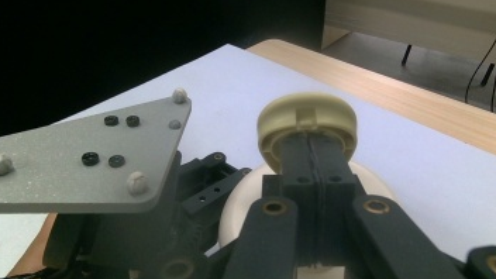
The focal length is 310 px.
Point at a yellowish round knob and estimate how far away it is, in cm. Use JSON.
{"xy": [307, 120], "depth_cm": 10.3}
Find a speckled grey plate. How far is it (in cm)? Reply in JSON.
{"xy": [79, 157], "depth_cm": 8.9}
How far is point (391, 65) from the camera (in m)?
1.684
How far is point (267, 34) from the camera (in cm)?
103.3
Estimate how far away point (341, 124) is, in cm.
10.5
